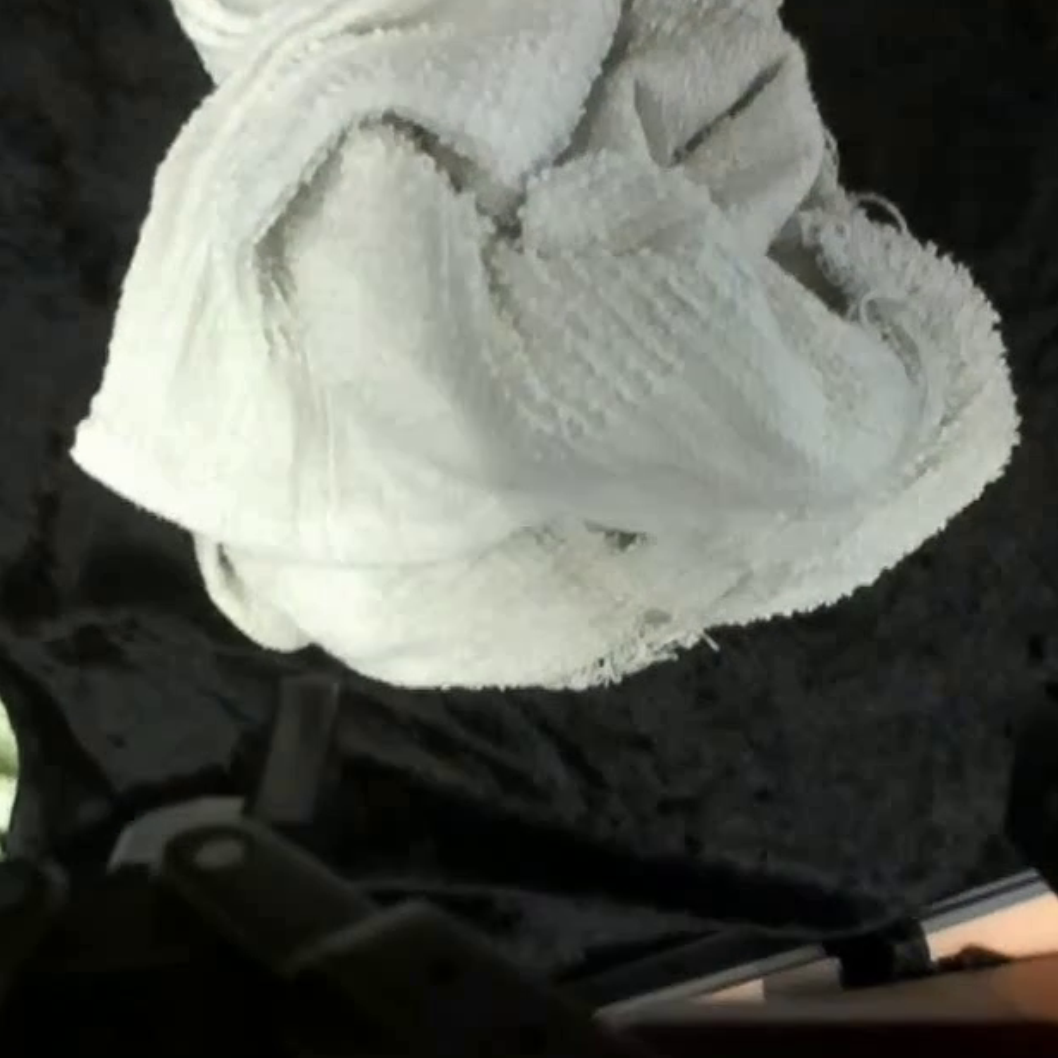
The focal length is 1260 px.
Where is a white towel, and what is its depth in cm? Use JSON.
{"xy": [547, 401], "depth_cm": 20.4}
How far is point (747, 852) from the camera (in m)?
0.35
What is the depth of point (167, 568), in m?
0.32
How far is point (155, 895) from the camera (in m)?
0.11
